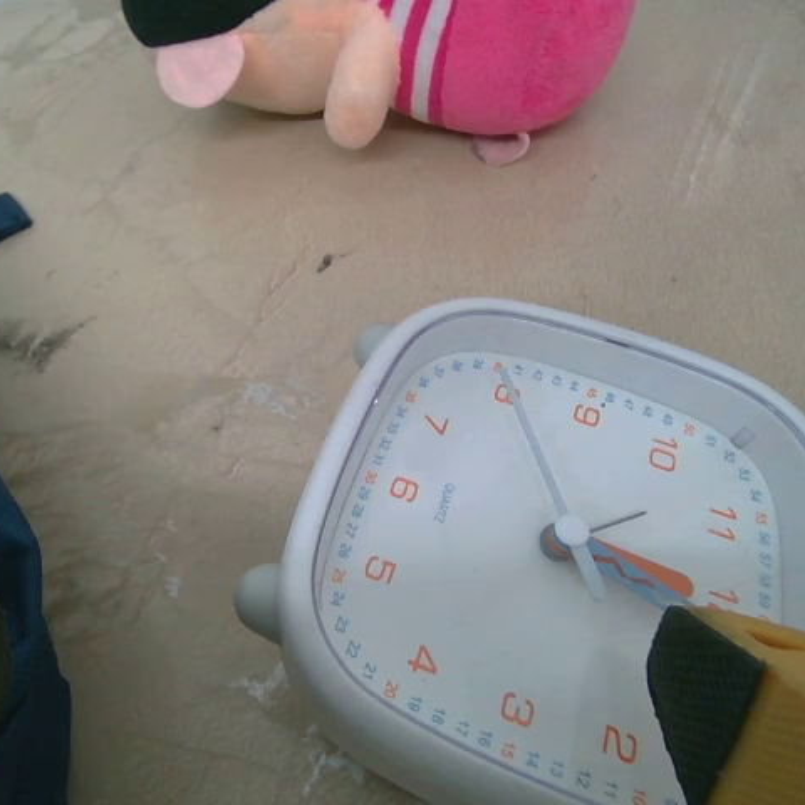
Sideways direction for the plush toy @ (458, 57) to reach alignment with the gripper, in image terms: left.
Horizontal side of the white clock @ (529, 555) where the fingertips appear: left
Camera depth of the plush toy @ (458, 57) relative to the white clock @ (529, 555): farther.
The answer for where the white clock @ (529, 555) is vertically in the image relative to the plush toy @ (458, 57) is down.
